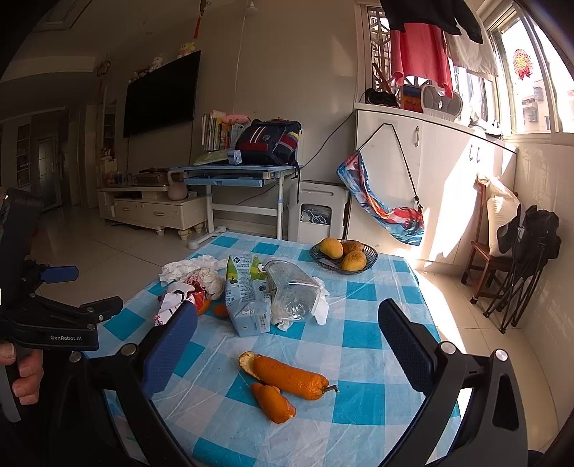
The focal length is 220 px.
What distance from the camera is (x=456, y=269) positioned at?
1.190 metres

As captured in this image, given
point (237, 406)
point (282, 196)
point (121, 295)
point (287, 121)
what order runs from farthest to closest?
point (282, 196)
point (287, 121)
point (121, 295)
point (237, 406)

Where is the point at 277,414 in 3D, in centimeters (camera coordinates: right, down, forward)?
(-0.9, 15.6, 15.4)

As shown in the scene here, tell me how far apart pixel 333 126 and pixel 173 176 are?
1251 mm

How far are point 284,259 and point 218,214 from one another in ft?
5.016

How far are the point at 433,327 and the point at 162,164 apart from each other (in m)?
2.382

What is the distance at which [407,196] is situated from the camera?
1.147 metres

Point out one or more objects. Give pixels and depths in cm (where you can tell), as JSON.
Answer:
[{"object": "crushed clear plastic bottle", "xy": [294, 291]}, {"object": "juice carton", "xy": [247, 301], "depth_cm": 27.0}]

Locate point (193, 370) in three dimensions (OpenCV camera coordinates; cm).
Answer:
(-10.7, 14.8, 20.6)

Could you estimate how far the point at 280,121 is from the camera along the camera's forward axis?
1173 millimetres

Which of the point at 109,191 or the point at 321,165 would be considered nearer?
the point at 321,165

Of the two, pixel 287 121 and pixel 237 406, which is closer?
pixel 237 406

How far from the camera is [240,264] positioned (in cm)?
33.4

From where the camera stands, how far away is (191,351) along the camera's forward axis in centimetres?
23.2

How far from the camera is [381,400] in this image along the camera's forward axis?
173mm

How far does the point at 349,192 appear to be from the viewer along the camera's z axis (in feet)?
4.247

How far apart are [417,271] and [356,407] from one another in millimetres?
1352

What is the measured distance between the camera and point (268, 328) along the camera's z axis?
27.1cm
